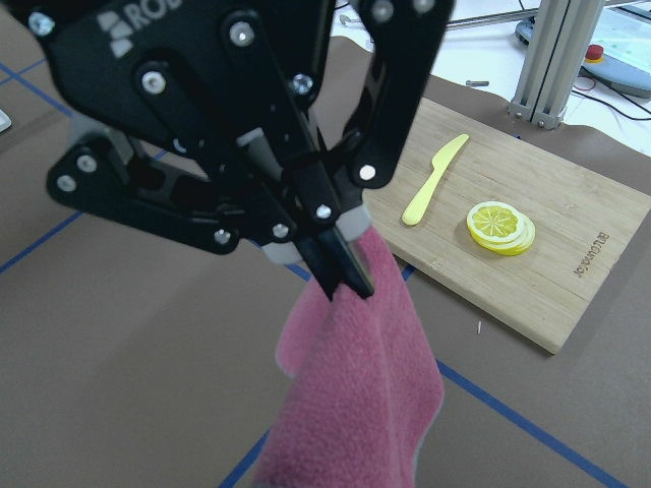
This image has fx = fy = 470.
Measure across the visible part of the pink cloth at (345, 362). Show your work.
Physical size ~ 8.5 cm
Opposite edges: (276, 351), (441, 378)
Size in the image = sqrt((441 - 276)**2 + (378 - 351)**2) = 167 px
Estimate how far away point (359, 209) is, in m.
0.167
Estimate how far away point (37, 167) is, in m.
0.694
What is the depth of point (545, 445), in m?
0.408
